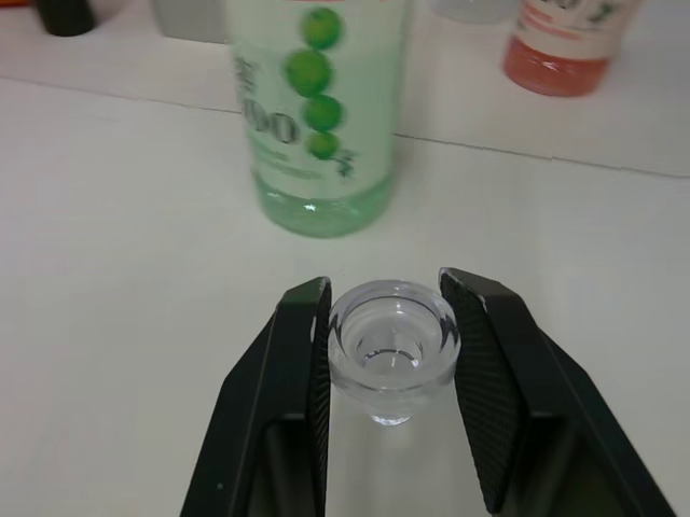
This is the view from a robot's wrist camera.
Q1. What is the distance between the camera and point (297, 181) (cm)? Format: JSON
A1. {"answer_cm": 16.3}

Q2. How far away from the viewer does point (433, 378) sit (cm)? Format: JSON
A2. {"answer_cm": 7.9}

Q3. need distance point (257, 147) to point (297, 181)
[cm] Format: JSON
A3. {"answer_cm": 2.1}

